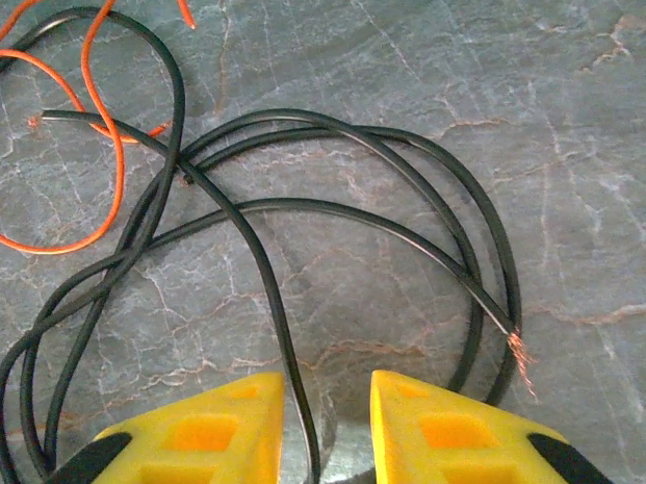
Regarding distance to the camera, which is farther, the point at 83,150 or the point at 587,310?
the point at 83,150

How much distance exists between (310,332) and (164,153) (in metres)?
0.069

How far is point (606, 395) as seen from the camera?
99 millimetres

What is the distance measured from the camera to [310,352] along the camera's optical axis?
0.115 metres

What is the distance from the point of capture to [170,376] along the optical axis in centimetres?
12.4

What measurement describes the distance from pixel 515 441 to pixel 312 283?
6.6 centimetres

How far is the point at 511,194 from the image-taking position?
10.5 cm

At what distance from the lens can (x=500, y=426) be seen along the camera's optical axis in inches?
2.61

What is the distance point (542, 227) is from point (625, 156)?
2.6cm

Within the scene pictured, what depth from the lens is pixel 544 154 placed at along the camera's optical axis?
10.3cm

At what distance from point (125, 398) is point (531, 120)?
14.3 centimetres

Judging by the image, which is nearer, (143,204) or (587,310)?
(587,310)

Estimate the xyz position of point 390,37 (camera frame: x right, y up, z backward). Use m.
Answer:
(0.019, 0.057, -0.112)

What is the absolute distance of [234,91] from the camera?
0.401 ft

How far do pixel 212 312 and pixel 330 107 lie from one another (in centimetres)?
6.9

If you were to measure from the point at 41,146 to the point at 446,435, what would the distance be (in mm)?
150

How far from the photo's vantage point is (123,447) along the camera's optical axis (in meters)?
0.061

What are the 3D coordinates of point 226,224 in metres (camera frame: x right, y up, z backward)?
(-0.029, 0.005, -0.122)

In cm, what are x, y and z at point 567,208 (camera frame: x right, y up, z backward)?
(6.2, 0.8, -10.2)

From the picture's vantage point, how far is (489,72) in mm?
107
